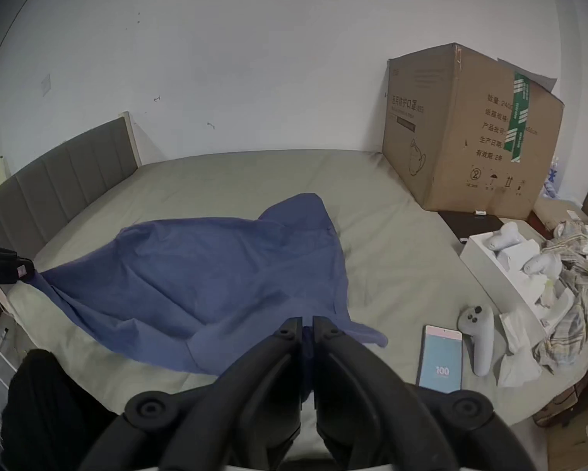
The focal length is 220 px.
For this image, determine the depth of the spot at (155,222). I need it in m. about 0.555 m
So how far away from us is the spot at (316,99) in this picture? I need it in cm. about 94.6 cm
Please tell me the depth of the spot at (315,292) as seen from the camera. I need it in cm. about 34.5 cm
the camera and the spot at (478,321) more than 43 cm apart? no
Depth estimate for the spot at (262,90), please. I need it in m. about 0.935 m
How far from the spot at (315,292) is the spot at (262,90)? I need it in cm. about 102.4 cm
